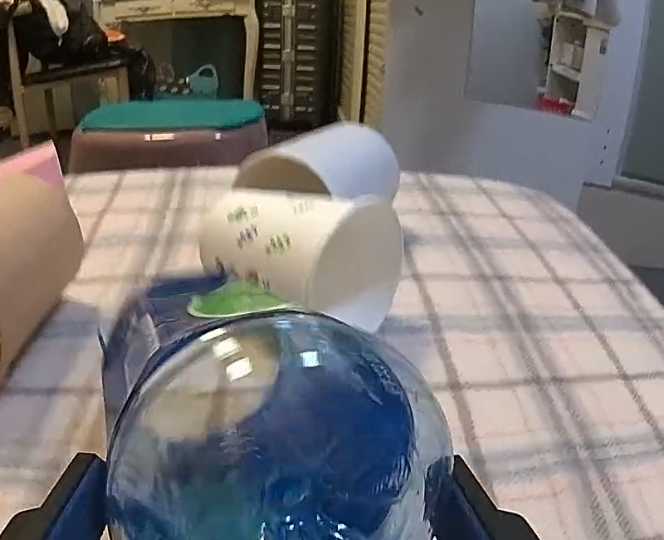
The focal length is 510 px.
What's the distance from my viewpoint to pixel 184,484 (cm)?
8.5 cm
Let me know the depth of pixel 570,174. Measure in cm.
133.0 cm
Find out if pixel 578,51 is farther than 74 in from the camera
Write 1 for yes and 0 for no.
0
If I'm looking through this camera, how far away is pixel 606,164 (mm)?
1354 mm
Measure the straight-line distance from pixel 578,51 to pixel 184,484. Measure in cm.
162.7 cm
